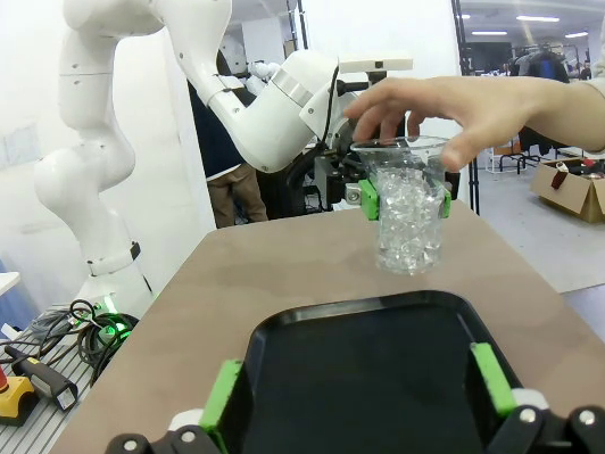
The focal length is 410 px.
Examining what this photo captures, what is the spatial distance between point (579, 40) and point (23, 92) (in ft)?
21.409

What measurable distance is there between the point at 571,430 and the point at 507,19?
19.881 ft

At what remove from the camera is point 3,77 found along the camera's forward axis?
1.656 m

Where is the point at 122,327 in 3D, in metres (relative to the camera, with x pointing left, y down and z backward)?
(0.350, 0.192, -0.737)

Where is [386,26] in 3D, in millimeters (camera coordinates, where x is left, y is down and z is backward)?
(-329, -804, -1512)

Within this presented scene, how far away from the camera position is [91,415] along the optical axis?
37.6 cm

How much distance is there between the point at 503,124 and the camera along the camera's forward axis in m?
0.294

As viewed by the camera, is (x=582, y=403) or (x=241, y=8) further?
(x=241, y=8)

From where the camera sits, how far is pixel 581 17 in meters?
4.519

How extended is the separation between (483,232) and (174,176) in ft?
4.724

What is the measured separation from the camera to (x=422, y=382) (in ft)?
1.164

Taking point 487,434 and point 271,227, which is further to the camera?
point 271,227

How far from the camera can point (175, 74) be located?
1.719m

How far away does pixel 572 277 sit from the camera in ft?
6.917

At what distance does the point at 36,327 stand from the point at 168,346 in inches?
22.96

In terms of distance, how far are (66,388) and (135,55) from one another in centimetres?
147.6

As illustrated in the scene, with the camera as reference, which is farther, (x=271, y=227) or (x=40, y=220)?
(x=40, y=220)

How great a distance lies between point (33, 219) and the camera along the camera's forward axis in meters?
1.911

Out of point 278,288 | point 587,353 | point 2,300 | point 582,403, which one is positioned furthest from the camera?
point 2,300

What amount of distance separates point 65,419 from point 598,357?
0.715m

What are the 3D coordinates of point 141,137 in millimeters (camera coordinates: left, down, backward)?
(714, -397, -1719)

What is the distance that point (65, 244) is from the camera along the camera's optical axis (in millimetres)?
1963

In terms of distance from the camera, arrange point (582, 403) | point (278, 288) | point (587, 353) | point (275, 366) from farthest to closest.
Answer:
point (278, 288) → point (275, 366) → point (587, 353) → point (582, 403)
